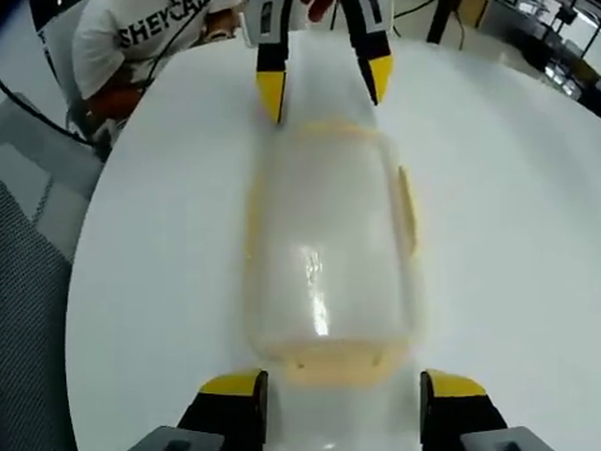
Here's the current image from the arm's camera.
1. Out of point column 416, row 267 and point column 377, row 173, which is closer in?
Checking point column 416, row 267 against point column 377, row 173, the one with less depth is point column 416, row 267.
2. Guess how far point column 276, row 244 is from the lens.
Seen from the camera, point column 276, row 244 lies at a depth of 178 millimeters.
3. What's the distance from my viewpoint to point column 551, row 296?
Point column 551, row 296 sits 144 millimeters from the camera.
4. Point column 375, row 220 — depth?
From the lens, point column 375, row 220 is about 183 millimeters away.
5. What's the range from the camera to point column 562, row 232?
From the viewpoint of this photo, point column 562, row 232 is 173 millimeters away.
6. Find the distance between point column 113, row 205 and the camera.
The depth of point column 113, row 205 is 207 millimeters.
